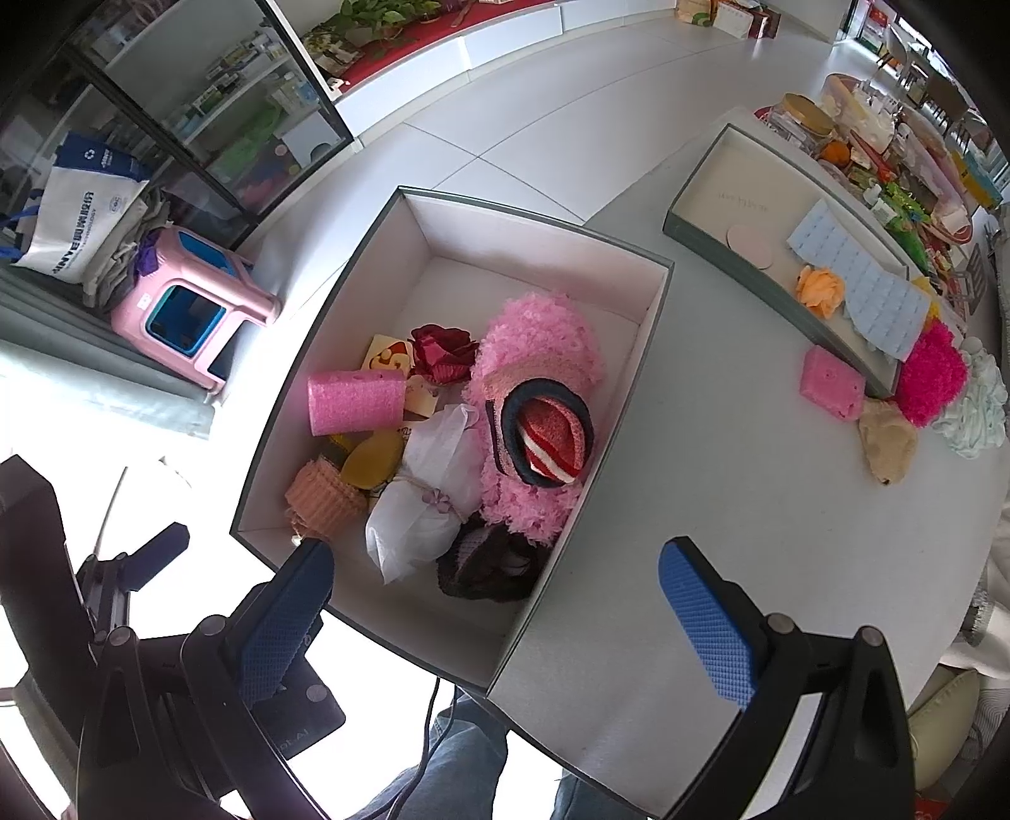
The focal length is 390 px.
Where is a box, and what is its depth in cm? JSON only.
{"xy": [440, 257], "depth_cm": 30.8}
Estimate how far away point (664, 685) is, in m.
0.24
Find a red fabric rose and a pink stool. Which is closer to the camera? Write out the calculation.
Red fabric rose: at (443, 351), depth: about 23.1 cm
Pink stool: at (184, 311), depth: about 94.2 cm
Comparison: 23.1 < 94.2
Answer: red fabric rose
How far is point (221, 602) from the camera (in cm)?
85.0
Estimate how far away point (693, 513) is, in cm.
26.0
